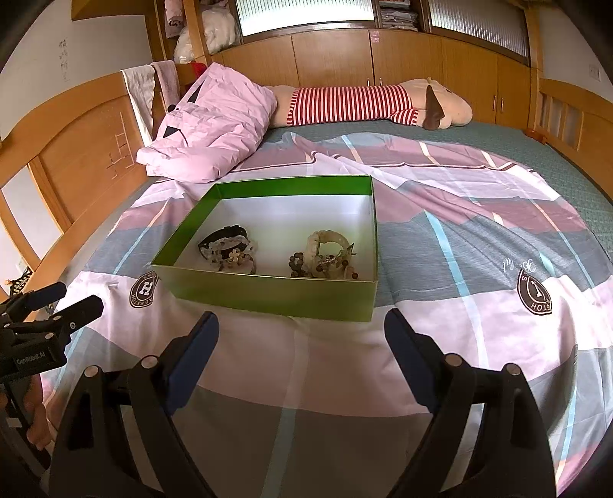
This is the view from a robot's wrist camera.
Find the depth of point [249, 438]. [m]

The camera is 0.167 metres from point [249, 438].

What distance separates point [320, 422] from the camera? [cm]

It's roughly 17.4 centimetres from the lens.

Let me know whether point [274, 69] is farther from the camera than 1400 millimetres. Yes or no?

No.

